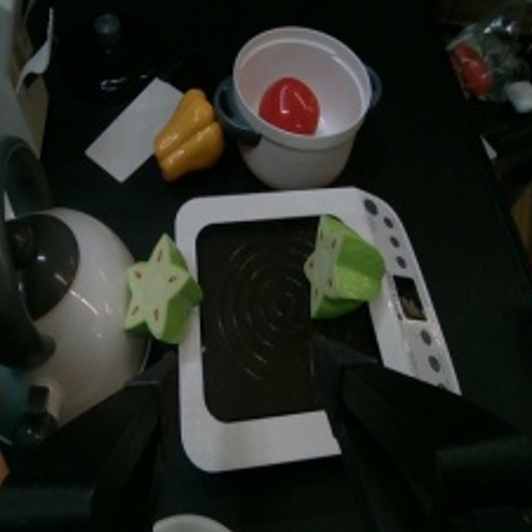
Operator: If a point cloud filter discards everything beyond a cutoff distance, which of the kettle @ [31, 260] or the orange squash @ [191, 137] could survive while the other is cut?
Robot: The kettle
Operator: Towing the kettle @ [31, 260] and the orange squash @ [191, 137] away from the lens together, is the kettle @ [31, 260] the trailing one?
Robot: Yes
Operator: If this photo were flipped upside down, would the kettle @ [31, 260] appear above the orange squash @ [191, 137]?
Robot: Yes
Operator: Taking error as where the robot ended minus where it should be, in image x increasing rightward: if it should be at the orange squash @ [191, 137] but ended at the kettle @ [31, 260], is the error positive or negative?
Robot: Negative
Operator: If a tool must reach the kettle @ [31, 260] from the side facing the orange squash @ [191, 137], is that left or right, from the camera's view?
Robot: Right
